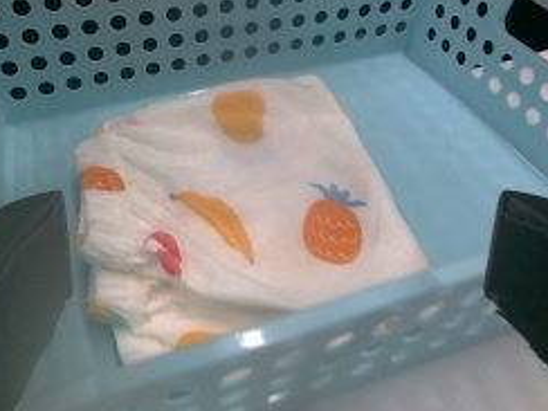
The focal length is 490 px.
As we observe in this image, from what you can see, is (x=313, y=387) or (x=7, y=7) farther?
(x=7, y=7)

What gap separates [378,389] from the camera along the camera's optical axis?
7.37 inches

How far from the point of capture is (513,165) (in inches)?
10.48

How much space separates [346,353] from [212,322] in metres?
0.058

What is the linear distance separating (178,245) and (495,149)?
184mm

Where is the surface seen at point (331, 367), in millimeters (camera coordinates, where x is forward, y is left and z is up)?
(153, -17, -49)

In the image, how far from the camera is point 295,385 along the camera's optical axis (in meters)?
0.153

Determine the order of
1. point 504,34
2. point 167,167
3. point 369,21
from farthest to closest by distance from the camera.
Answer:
point 369,21 → point 504,34 → point 167,167

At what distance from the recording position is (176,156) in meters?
0.226

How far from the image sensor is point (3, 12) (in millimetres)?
221

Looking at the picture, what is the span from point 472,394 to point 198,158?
148mm

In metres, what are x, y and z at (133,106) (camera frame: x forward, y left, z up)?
(0.280, 0.083, 0.058)

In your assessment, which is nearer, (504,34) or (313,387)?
(313,387)

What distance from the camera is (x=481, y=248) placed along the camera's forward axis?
0.753 ft

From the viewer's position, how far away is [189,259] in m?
0.189

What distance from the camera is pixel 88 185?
196mm

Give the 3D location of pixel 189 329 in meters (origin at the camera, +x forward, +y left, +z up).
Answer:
(0.181, 0.032, -0.046)

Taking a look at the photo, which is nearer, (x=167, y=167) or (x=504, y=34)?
(x=167, y=167)

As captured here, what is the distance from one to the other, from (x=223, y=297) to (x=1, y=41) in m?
0.175

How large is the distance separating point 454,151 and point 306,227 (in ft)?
0.353

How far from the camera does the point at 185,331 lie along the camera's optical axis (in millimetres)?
181

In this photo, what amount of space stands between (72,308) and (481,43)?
25.5cm

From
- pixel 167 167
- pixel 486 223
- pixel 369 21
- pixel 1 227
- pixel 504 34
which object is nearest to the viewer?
pixel 1 227
